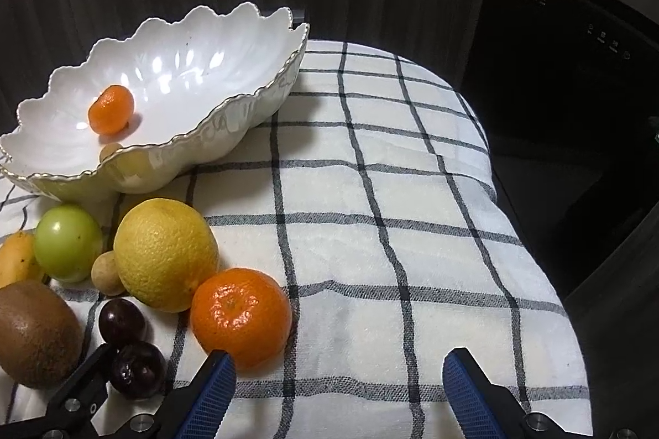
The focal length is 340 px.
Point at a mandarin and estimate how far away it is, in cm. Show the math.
Pixel: (239, 314)
Opposite edges: (218, 273), (265, 361)
Span in the image = √((265 − 218)² + (361 − 273)²) = 100 px
Physical span ≈ 4.4 cm
Depth = focal length × physical span / span in the image = 340 × 4.4 / 100 = 15.0 cm
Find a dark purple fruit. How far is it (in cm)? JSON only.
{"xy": [138, 369], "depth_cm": 13.0}
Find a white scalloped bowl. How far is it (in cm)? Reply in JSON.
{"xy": [205, 77], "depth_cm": 30.1}
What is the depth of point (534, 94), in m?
0.484
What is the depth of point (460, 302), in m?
0.178
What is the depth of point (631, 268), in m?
0.316
